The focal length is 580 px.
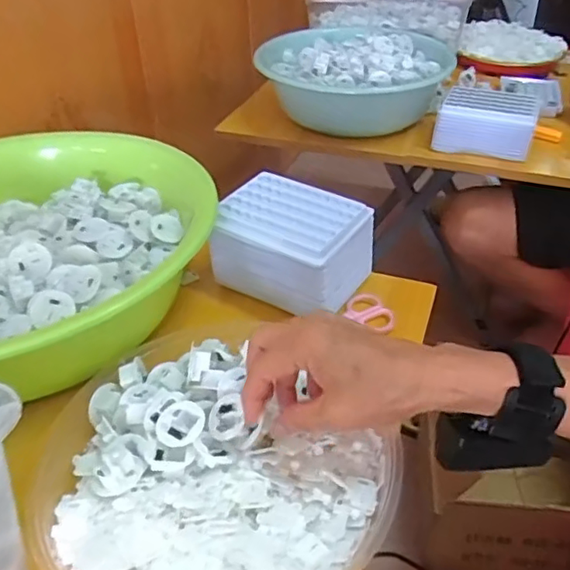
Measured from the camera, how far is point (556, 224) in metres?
0.860

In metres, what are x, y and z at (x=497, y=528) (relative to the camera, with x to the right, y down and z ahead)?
(0.281, 0.319, 0.774)

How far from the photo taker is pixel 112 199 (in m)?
0.610

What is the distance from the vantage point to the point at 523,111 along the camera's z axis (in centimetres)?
75.2

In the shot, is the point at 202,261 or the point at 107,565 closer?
the point at 107,565

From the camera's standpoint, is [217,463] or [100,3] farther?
[100,3]

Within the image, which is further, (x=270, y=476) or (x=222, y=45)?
(x=222, y=45)

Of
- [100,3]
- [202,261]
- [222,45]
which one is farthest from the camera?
[222,45]

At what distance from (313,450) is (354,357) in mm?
105

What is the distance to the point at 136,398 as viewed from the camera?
1.407 ft

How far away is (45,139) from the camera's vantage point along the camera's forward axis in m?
0.608

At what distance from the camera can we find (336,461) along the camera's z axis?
0.412m

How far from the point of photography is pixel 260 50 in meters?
0.848

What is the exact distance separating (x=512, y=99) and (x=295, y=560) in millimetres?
671

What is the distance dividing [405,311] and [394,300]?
16mm

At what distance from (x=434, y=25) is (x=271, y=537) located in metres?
0.893

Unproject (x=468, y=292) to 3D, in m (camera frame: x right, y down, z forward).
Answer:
(0.359, 0.014, 1.112)

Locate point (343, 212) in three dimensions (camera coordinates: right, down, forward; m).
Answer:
(0.054, -0.067, 0.520)

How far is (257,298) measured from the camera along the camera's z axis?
0.557m

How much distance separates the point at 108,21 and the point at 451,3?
58.4cm

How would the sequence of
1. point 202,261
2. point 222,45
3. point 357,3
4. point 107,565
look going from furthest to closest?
point 222,45 → point 357,3 → point 202,261 → point 107,565

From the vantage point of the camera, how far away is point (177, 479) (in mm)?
404

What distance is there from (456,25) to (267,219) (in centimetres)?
67.7
